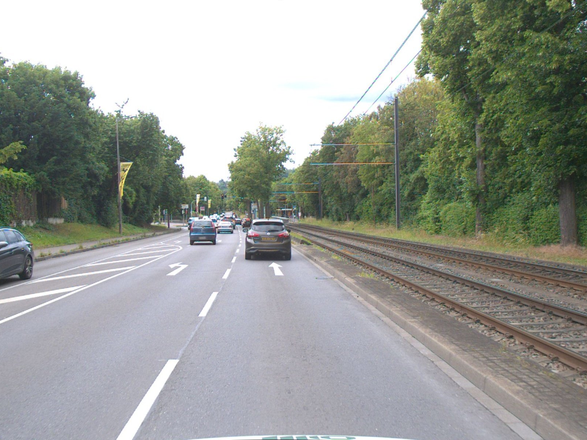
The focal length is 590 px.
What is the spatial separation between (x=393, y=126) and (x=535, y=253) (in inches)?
1268

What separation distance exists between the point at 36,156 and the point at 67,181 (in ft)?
9.46

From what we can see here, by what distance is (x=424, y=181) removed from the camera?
50063mm

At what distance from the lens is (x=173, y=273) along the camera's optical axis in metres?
16.9

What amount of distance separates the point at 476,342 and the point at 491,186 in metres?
25.3

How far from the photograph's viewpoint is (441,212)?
1518 inches

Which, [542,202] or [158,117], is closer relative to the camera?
[542,202]

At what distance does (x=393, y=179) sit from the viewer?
181 ft

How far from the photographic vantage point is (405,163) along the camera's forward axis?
53222 mm

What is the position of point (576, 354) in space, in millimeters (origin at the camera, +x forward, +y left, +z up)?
(6864, -3231, -1464)

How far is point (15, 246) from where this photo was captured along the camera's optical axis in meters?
15.2

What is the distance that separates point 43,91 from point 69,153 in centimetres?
494

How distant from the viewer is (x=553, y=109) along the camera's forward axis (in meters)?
21.9

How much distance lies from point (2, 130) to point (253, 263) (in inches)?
1057

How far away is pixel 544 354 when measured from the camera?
743cm

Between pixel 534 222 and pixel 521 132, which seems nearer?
pixel 521 132

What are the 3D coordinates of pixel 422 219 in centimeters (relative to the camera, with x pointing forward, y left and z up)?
(4614, -1001, 6)

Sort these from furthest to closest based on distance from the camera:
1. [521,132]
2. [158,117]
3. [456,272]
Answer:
[158,117], [521,132], [456,272]

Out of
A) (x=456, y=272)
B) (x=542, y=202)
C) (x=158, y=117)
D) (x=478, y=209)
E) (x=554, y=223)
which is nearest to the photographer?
(x=456, y=272)

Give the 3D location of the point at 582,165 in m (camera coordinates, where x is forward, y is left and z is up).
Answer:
(21.39, -10.29, 1.86)

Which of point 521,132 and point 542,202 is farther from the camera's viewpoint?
point 542,202

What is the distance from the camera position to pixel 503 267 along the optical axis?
18061 mm

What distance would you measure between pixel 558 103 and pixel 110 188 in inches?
1882
